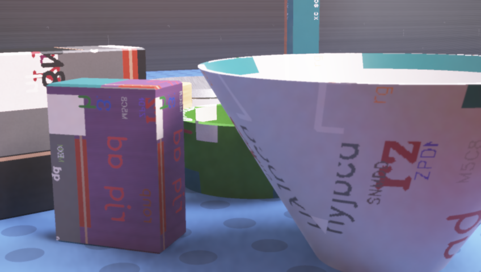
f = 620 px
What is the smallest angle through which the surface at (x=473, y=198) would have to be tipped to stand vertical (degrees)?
31
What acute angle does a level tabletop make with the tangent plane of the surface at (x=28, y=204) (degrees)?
90
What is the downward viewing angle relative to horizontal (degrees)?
11
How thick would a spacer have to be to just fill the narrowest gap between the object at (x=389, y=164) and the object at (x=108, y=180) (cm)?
1.2
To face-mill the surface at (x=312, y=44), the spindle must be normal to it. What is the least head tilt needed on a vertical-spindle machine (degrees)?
90
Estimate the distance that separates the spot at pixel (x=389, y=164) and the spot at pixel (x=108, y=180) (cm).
9.3
